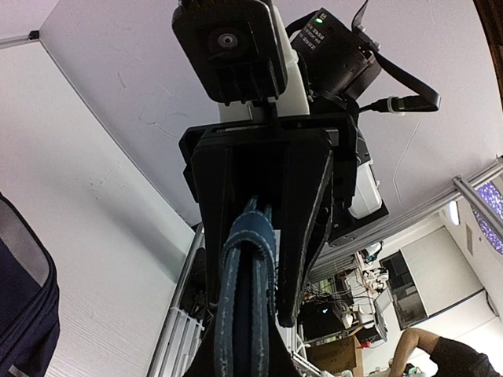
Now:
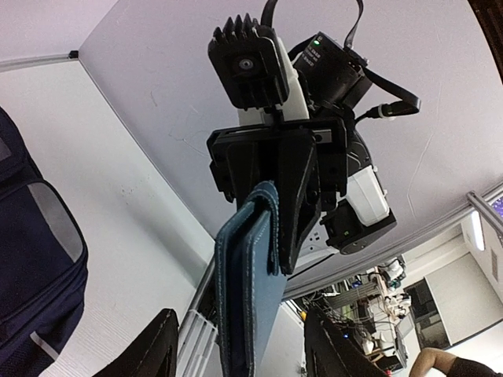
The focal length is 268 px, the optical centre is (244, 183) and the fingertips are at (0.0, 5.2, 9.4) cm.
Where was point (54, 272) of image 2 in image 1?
[21, 302]
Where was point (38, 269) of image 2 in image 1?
[3, 300]
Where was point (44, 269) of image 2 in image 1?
[10, 300]
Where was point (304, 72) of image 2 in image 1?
[303, 56]
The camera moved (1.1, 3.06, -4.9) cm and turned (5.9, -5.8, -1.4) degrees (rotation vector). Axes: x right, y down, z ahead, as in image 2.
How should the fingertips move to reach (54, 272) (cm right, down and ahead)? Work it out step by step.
In image 1: (21, 302)
Lens distortion: too large to triangulate
Depth ≈ 24.1 cm
Right of the camera ≈ -21.7 cm
Down from the camera ≈ 10.2 cm
From the fingertips = (right, down, depth) − fingertips = (-21.7, 10.2, 24.1) − (0.0, 5.2, 9.4) = (-21.7, 5.0, 14.7) cm
Between the fingers? no
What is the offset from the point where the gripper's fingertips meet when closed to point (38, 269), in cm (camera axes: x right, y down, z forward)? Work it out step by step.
In image 1: (3, 300)
Lens distortion: too large to triangulate
Depth ≈ 22.6 cm
Right of the camera ≈ -22.8 cm
Down from the camera ≈ 9.5 cm
From the fingertips = (right, down, depth) − fingertips = (-22.8, 9.5, 22.6) − (0.0, 5.2, 9.4) = (-22.8, 4.3, 13.2) cm
Between the fingers? no
